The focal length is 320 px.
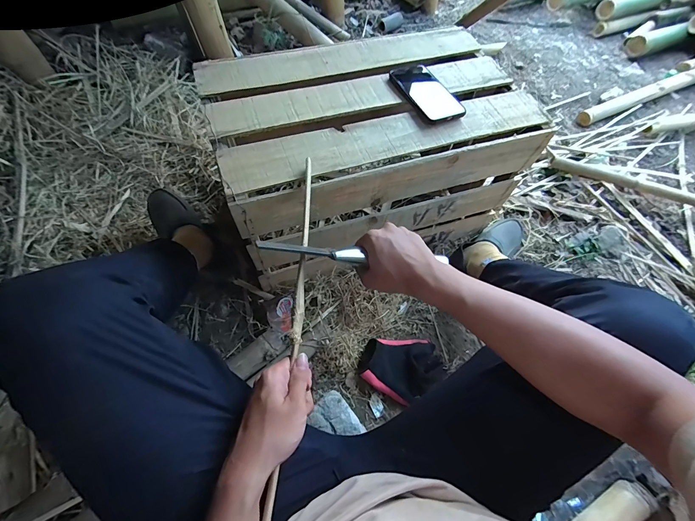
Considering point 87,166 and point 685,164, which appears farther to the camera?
point 685,164

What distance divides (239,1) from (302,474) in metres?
1.56

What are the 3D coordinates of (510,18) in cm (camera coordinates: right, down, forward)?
(83.0, -123.1, 161.8)

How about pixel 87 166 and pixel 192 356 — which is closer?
pixel 192 356

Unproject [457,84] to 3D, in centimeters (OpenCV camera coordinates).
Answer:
(21.7, -34.6, 62.6)

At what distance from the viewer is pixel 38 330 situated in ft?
0.95

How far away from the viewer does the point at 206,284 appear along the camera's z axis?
2.507 ft

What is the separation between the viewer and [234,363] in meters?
0.65

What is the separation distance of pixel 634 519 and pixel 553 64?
5.263ft

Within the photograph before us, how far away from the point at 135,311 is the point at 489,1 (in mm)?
1596

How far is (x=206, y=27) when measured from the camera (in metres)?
1.02

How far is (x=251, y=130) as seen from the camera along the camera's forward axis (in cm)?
53.2

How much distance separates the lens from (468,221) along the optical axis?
0.82 metres

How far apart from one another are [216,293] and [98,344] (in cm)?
46.6

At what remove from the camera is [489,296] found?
35.0cm

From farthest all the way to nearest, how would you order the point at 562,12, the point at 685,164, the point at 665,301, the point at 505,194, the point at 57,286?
the point at 562,12
the point at 685,164
the point at 505,194
the point at 665,301
the point at 57,286

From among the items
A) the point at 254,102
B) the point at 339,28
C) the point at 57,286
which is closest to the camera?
the point at 57,286

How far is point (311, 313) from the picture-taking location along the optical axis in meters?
0.72

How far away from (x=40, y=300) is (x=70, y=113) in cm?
93.1

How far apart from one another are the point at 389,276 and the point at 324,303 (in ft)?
1.15

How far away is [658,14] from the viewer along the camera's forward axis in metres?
1.48

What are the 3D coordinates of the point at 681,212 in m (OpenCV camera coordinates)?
(1.006, -0.145, 0.958)

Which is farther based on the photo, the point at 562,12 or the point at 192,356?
the point at 562,12
